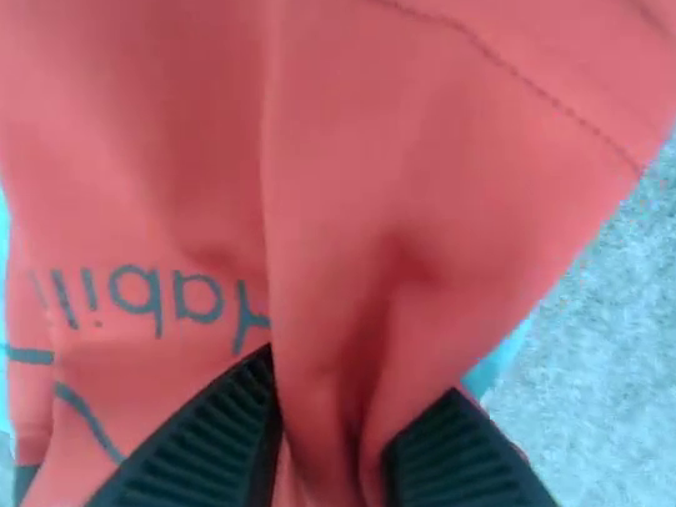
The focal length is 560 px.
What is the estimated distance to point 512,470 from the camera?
3.47 inches

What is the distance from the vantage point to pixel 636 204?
171mm

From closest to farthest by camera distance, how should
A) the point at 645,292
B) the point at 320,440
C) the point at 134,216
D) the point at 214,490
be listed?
the point at 214,490, the point at 320,440, the point at 134,216, the point at 645,292

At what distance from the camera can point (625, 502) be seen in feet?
0.665

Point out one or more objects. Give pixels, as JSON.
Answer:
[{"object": "red shirt", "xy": [396, 147]}]

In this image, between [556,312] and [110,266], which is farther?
[556,312]

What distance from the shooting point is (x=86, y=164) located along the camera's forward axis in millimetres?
132

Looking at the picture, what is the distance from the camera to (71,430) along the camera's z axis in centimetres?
14.8

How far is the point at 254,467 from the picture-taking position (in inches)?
3.68

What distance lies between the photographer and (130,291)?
5.56 inches

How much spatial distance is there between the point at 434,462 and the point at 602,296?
0.116m

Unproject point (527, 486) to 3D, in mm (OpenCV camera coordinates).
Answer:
(29, 36, 85)

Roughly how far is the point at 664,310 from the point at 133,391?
0.534ft

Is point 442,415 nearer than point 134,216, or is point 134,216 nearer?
point 442,415

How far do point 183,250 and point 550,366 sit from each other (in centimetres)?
12.9

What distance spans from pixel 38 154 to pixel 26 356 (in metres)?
0.056

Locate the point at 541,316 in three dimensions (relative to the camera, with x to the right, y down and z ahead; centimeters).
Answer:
(6.8, 2.1, 18.5)

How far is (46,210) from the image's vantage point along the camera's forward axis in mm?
137
